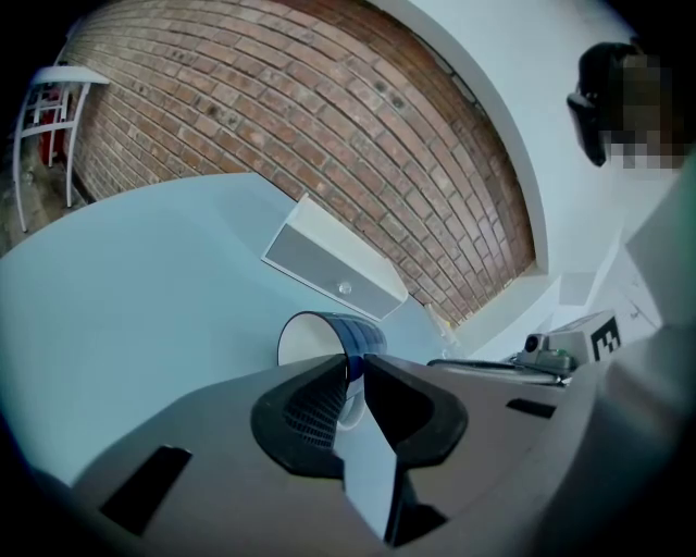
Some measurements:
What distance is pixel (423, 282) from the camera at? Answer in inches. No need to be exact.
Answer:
Roughly 27in
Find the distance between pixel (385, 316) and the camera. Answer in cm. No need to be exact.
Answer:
Roughly 31cm
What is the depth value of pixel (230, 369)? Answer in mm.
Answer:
Roughly 100mm
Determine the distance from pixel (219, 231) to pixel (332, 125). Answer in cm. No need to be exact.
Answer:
Roughly 42cm
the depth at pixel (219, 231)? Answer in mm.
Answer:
Roughly 180mm
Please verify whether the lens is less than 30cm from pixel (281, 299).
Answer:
Yes
